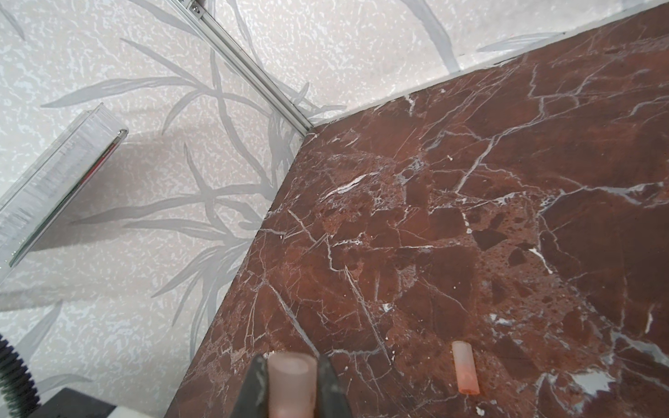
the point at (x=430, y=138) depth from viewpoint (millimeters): 483
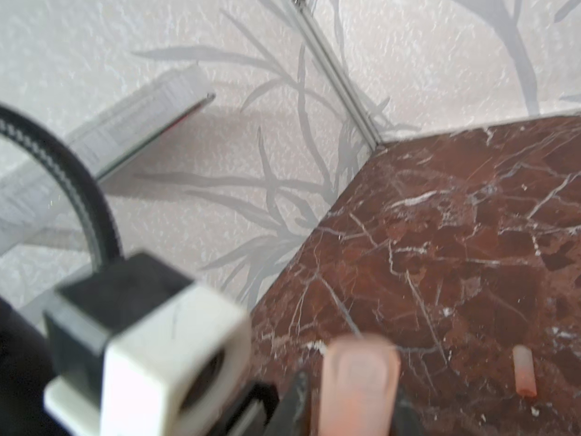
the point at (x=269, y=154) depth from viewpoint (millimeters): 710
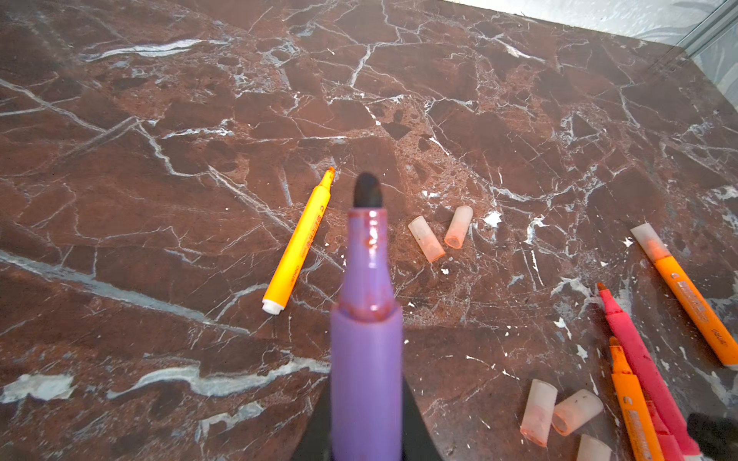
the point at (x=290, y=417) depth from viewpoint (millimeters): 160
